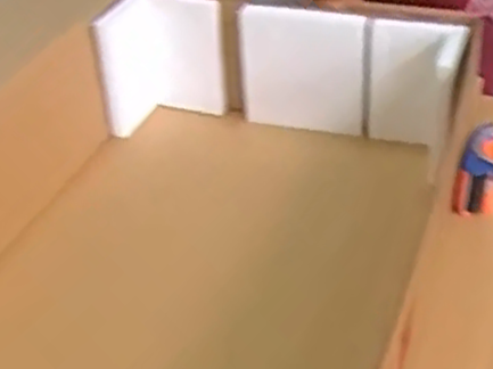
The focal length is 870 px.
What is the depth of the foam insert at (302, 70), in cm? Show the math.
Endpoints: (301, 8), (301, 129)
True size ≈ 16.3 cm
Size in pixels = 129 - 8 = 121 px
Depth = focal length · true size / size in pixels = 870 · 16.3 / 121 = 117.2 cm
